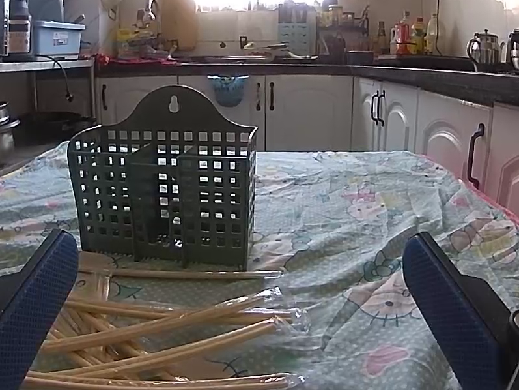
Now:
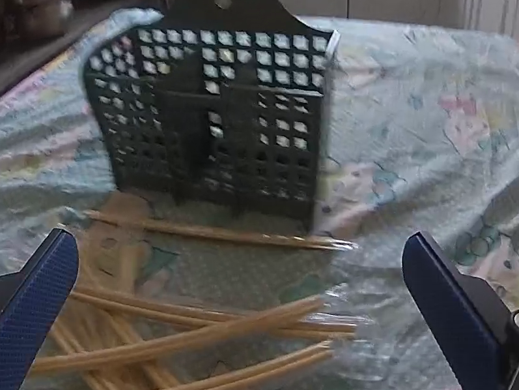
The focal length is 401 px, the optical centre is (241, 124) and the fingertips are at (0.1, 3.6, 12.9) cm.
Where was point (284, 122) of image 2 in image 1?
[220, 198]
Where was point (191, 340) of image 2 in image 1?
[160, 325]
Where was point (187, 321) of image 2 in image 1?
[155, 315]
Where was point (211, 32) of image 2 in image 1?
[164, 131]
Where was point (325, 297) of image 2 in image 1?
[265, 294]
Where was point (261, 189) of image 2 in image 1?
[204, 243]
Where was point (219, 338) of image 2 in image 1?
[182, 325]
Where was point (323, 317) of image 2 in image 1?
[264, 310]
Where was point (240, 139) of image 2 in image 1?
[187, 212]
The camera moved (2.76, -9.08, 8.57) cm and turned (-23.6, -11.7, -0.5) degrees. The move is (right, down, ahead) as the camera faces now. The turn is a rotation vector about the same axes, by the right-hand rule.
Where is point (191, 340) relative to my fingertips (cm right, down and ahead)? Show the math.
In image 1: (160, 325)
Lens distortion: large, but it mostly cancels out here
Without the rotation = (160, 325) rotated by (23.6, 11.7, 0.5) degrees = (247, 143)
Parallax in y = 143 − 340 = -197 px
Pixels from centre = 143 − 124 = 19 px
Depth = (focal length × move down − pixels from centre × move ahead) ÷ parallax = (401 × (-9.08) − 19 × 8.57) ÷ (-197) = (-3641.08 − 162.83) ÷ (-197) = -3803.91 ÷ (-197) = 19.3 cm
Right of the camera ≈ -2.7 cm
Down from the camera ≈ 11.7 cm
From the fingertips = (right, down, depth) − fingertips = (-2.7, 11.7, 19.3) − (0.1, 3.6, 12.9) = (-2.8, 8.1, 6.4) cm
Would closing now pinch that exact spot? no
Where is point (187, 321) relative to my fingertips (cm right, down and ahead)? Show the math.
In image 1: (155, 315)
Lens distortion: large, but it mostly cancels out here
Without the rotation = (155, 315) rotated by (23.6, 11.7, 0.5) degrees = (243, 134)
Parallax in y = 134 − 321 = -187 px
Pixels from centre = 134 − 124 = 10 px
Depth = (focal length × move down − pixels from centre × move ahead) ÷ parallax = (401 × (-9.08) − 10 × 8.57) ÷ (-187) = (-3641.08 − 85.7) ÷ (-187) = -3726.78 ÷ (-187) = 19.9 cm
Right of the camera ≈ -2.9 cm
Down from the camera ≈ 10.8 cm
From the fingertips = (right, down, depth) − fingertips = (-2.9, 10.8, 19.9) − (0.1, 3.6, 12.9) = (-3.0, 7.2, 7.0) cm
Would closing now pinch that exact spot? no
